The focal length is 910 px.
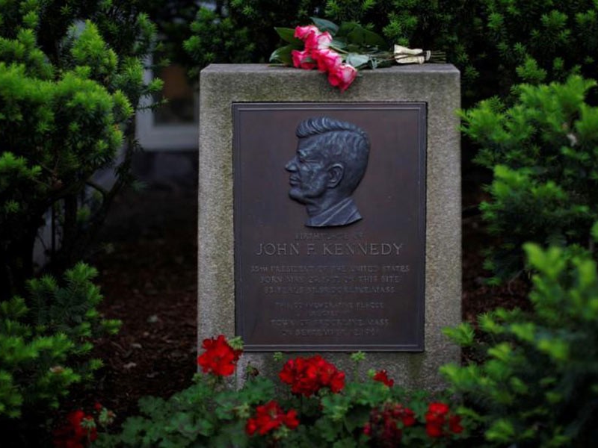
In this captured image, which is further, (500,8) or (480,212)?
(480,212)

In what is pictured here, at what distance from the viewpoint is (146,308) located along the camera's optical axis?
231 inches

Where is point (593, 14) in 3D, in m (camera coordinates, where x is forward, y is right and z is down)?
(4.06, 1.32, -0.94)

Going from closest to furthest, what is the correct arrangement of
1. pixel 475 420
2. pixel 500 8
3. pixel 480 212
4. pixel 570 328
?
pixel 570 328 < pixel 475 420 < pixel 500 8 < pixel 480 212

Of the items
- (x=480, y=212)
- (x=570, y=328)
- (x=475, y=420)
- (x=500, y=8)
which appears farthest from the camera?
(x=480, y=212)

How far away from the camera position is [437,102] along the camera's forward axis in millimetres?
3821

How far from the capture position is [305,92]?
3.85m

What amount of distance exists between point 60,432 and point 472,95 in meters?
2.64

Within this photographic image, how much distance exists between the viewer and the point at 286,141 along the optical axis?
3.87 m

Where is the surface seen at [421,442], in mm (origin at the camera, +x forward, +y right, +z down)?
(3419, 460, 824)

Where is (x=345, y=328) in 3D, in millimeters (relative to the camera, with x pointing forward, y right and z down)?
(3964, 204, 458)

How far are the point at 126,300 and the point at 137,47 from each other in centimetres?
197

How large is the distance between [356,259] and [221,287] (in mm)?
596

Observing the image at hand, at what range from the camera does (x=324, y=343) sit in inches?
156

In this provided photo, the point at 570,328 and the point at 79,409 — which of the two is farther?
the point at 79,409

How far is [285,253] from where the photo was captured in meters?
3.92

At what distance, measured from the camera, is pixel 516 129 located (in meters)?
3.54

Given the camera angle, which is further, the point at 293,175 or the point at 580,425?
the point at 293,175

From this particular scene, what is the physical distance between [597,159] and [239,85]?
4.86 ft

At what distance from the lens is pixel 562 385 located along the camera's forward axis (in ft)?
9.13

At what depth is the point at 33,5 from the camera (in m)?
4.09

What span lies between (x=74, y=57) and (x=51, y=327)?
1201 mm

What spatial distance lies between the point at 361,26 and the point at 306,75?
0.58m
